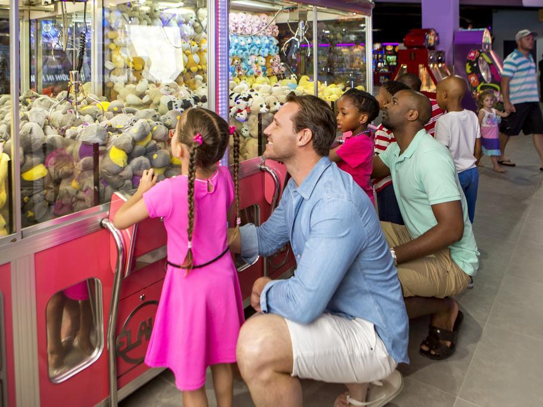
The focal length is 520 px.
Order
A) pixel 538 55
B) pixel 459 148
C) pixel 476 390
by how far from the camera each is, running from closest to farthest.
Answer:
1. pixel 476 390
2. pixel 459 148
3. pixel 538 55

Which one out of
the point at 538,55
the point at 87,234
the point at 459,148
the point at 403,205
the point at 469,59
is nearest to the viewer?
the point at 87,234

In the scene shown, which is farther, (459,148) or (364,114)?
(459,148)

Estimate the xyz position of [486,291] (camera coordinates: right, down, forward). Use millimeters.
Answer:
(1209, 496, 2906)

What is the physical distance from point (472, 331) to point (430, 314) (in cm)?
23

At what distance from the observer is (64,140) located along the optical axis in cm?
173

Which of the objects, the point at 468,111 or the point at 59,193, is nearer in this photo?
the point at 59,193

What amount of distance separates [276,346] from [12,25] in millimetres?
1157

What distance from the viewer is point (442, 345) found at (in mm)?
2243

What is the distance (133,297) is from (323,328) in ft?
2.39

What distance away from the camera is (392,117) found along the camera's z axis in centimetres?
238

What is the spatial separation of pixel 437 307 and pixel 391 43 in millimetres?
19334

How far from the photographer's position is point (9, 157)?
1470 millimetres

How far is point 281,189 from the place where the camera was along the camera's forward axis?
100 inches

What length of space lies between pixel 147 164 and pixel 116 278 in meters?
0.46

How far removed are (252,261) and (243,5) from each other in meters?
1.39

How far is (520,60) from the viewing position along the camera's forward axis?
6.04 metres

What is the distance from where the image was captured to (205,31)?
7.32ft

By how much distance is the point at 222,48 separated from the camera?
7.24 feet

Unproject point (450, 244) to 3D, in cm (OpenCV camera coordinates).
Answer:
(74, 17, 213)

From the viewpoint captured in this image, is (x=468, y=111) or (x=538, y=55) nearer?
(x=468, y=111)

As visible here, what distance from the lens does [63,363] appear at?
1.70 metres

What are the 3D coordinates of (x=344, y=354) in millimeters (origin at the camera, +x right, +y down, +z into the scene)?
(215, 441, 1518)
